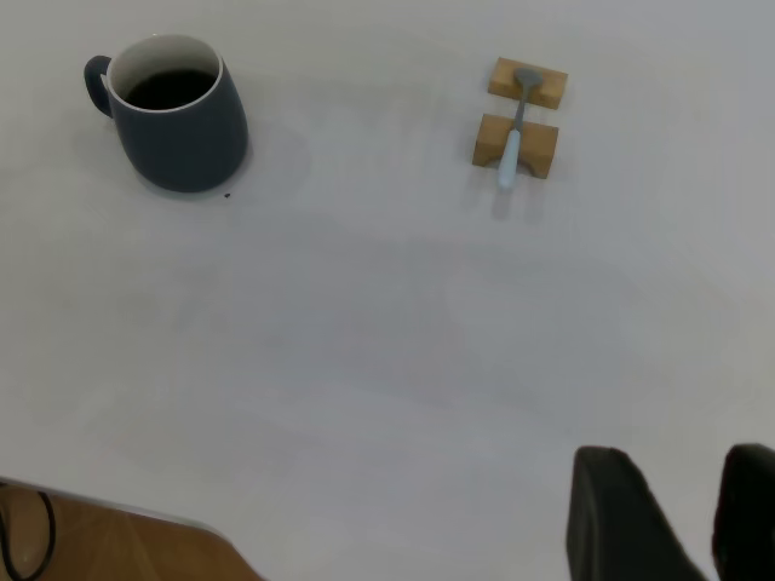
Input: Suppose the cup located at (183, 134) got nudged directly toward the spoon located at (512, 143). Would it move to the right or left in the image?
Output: Right
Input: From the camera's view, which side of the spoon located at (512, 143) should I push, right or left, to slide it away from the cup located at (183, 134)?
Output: Left
